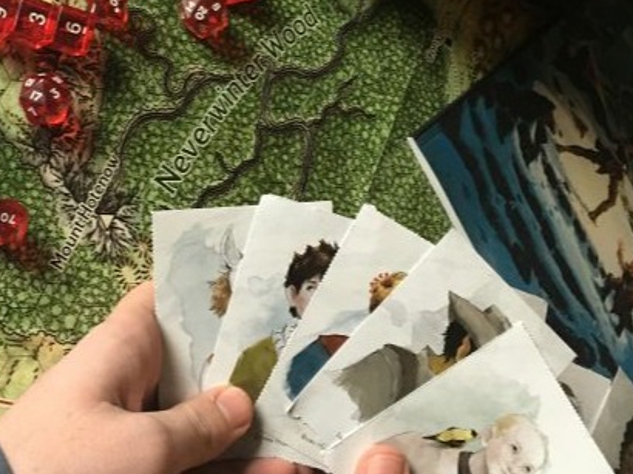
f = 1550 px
Determine the distance from the illustrated character card at pixel <420, 340> to point <195, 5>.
Approx. 127 millimeters
What's the distance to the illustrated character card at pixel <420, 340> from the camera position?
Approx. 481 millimeters
Give me the depth of point <6, 301>.
Approx. 456 millimeters
What's the depth of point <379, 253> in this frame?
Approx. 492 millimeters
